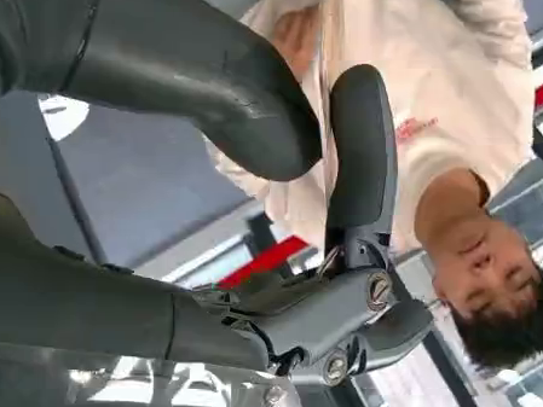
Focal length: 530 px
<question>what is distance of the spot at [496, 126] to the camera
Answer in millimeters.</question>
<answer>about 825 mm</answer>
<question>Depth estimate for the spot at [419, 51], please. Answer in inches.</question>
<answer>about 31.7 in</answer>
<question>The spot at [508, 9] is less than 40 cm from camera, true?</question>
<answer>nope</answer>
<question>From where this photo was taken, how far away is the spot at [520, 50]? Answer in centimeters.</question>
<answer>about 83.2 cm</answer>
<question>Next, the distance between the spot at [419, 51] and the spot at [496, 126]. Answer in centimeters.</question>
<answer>about 18.1 cm</answer>
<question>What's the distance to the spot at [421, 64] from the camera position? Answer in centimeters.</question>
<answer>about 80.5 cm</answer>
